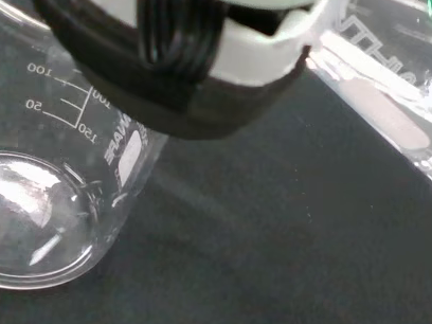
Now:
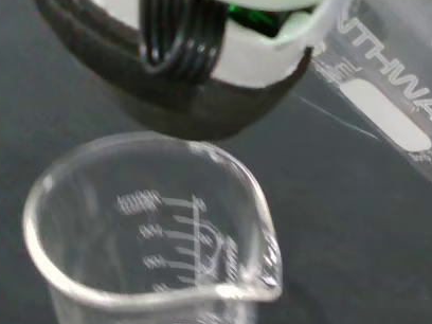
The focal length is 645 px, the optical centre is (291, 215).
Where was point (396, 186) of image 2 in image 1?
[300, 105]
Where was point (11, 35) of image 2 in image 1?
out of view
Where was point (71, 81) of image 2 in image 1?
out of view
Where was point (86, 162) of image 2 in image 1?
out of view
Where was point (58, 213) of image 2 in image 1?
out of view
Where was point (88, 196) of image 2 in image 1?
out of view
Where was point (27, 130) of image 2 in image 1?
out of view
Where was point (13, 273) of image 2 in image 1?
out of view
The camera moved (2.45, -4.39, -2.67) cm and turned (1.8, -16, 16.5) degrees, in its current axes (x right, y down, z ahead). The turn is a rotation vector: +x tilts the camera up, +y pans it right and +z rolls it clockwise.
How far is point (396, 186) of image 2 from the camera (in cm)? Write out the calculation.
In image 1: (300, 105)
Lens distortion: small
Without the rotation = (300, 105) rotated by (-1.8, 16, -16.5) degrees = (452, 98)
Parallax in y = 98 - 186 = -88 px
Pixels from centre = 98 - 215 = -117 px
Depth = (focal length · move down - pixels from centre · move ahead) / parallax = (645 · (-4.39) - (-117) · (-2.67)) / (-88) = (-2831.55 - 312.39) / (-88) = -3143.94 / (-88) = 35.7 cm
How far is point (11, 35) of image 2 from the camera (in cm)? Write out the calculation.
In image 1: out of view, so can't triangulate
Estimated depth ≈ 42.3 cm
